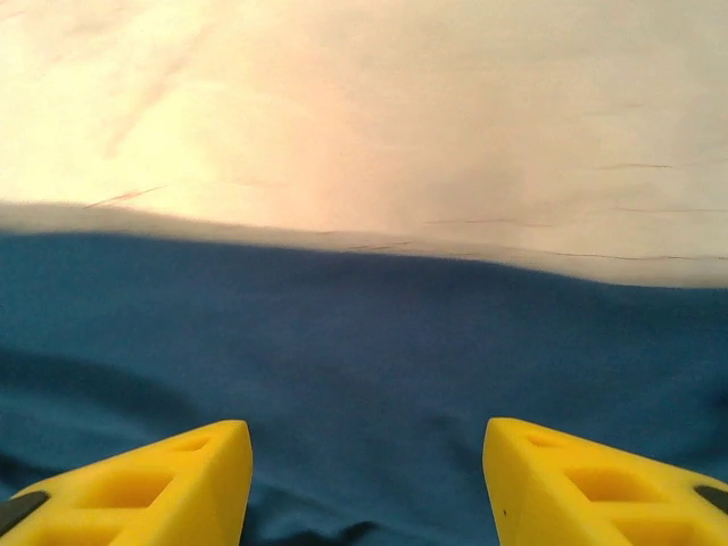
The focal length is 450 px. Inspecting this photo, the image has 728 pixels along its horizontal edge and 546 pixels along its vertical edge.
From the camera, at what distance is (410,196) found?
5.68 inches

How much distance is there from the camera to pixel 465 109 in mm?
136

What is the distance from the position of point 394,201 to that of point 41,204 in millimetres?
144

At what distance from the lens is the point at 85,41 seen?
16.3cm

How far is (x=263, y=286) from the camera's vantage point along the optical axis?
15.6cm

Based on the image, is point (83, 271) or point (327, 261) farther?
point (83, 271)

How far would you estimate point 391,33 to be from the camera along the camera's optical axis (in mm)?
138

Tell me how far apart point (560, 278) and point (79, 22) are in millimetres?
191

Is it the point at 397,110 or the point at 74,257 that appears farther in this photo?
the point at 74,257

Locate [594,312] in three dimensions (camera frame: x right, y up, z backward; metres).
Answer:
(0.070, -0.011, -0.132)

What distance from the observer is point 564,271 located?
0.136 m

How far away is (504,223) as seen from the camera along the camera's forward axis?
0.139 m

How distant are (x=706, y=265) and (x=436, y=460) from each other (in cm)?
10.1

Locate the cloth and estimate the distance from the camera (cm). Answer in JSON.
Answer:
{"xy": [364, 341], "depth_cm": 15.0}

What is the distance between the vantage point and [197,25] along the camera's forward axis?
0.152 metres

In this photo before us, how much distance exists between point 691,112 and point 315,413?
147 millimetres

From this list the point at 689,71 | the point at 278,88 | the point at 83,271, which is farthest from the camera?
the point at 83,271

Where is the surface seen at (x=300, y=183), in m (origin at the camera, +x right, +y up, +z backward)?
(-0.020, 0.031, -0.152)
